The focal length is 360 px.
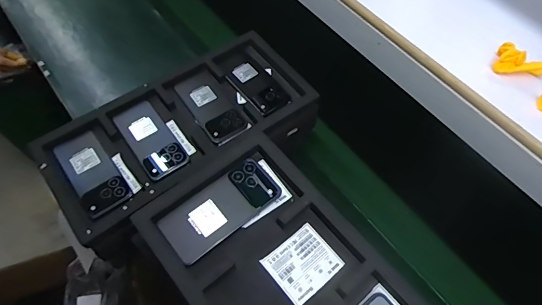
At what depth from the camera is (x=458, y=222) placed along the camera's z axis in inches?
32.47

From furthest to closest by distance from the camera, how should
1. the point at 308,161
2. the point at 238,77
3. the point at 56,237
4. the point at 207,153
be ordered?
1. the point at 56,237
2. the point at 308,161
3. the point at 238,77
4. the point at 207,153

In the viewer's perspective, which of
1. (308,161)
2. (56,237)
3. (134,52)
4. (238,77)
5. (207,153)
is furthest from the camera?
(56,237)

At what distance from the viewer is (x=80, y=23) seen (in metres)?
1.053

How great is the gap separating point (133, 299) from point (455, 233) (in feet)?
2.686

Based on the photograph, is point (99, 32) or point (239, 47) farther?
point (99, 32)

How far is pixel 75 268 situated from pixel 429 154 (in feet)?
2.956

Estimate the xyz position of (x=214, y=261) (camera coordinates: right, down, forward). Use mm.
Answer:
(-72, 140, 464)

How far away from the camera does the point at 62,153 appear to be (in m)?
0.628

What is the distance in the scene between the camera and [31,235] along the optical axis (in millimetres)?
1445

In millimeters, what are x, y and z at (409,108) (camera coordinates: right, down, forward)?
(319, -101, 844)

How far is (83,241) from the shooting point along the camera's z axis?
1.788 feet

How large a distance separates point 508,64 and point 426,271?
54.9cm

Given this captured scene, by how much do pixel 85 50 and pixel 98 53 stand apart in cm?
3.5

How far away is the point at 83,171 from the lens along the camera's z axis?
61.7cm

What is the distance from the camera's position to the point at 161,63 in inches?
38.49

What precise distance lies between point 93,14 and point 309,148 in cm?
76.0

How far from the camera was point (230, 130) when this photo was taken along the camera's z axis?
67.9 centimetres

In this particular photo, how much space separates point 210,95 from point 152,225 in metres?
0.319

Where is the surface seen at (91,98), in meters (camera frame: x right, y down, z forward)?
(-0.453, -0.137, 0.917)

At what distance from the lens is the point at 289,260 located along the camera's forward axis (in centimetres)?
47.6

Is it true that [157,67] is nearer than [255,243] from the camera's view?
No
